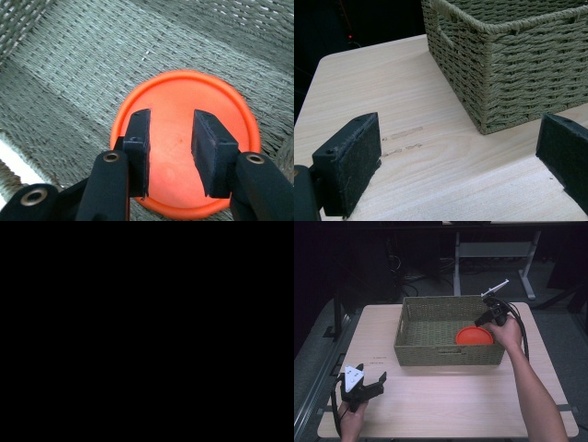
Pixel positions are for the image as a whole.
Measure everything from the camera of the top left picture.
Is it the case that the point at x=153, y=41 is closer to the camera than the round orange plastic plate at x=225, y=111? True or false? false
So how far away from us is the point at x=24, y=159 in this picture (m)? That's 0.181 meters.
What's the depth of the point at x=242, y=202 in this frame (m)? The camera is 0.065 meters from the point at x=242, y=202.
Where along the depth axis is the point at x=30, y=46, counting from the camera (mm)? I'd say 302 millimeters.
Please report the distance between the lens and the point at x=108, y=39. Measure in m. Close to 0.278 meters.
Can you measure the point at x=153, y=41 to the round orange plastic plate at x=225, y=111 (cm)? Approximately 13.0 centimeters.
